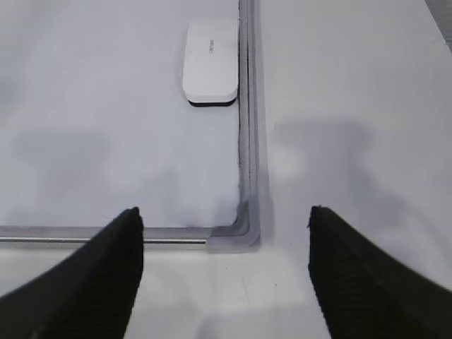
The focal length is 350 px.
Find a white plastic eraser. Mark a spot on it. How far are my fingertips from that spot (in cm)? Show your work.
Where the fingertips would meet: pixel (224, 229), depth: about 12.1 cm
White plastic eraser: pixel (210, 61), depth: about 41.8 cm
Forward = object depth - fingertip depth = 41.8 - 12.1 = 29.7 cm
Right of the fingertips: about -1.9 cm
Down from the fingertips: about -14.0 cm
Distance = sqrt(forward^2 + right^2 + down^2) = sqrt(29.7^2 + (-1.9)^2 + (-14.0)^2) = 32.9 cm
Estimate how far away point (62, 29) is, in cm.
48.8
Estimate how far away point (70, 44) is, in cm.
46.8
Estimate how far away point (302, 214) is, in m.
0.33
